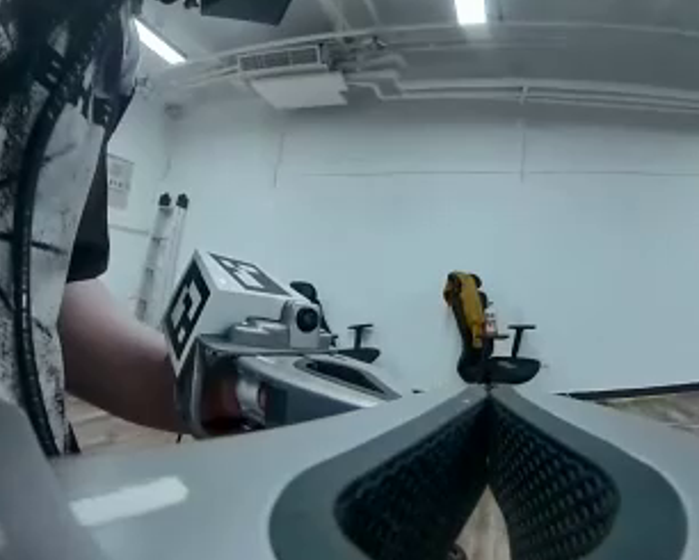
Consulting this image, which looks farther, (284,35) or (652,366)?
(284,35)

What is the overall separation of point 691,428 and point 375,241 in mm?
3134

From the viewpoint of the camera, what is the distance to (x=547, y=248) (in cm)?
274.1

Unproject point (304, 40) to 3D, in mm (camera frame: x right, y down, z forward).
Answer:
(-511, -1936, 2611)

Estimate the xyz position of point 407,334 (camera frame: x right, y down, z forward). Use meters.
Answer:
(0.528, 0.525, 3.315)

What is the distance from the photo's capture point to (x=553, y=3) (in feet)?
7.091

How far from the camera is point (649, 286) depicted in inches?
90.99

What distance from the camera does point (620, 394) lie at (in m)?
2.442

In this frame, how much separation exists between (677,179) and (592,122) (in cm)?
105.2

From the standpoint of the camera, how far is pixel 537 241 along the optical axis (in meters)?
2.779

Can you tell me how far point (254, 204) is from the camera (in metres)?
4.108

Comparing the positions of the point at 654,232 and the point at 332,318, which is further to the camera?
the point at 332,318

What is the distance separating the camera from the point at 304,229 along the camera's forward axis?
3.808 meters

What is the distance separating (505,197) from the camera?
2909 millimetres

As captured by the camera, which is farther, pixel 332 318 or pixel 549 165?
pixel 332 318

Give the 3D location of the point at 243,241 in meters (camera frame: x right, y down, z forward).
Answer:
(-1.211, -0.413, 4.150)

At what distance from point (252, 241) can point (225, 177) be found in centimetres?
93.3

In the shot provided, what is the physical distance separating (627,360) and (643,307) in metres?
0.517

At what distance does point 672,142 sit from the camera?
84.52 inches

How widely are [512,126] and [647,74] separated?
1547mm

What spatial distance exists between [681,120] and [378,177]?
10.764 feet
